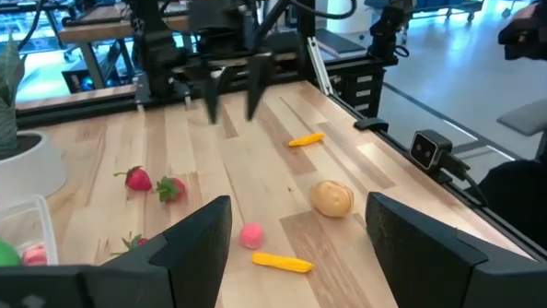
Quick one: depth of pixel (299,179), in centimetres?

Maybe 44.4 centimetres.

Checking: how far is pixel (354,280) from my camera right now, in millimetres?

About 303 millimetres from the camera.

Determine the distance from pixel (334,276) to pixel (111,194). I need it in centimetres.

Around 33.4 centimetres, point to point.

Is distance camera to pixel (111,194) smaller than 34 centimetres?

No.

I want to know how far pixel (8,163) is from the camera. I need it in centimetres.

Estimated at 38.6 centimetres.

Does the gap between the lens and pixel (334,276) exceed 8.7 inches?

Yes.

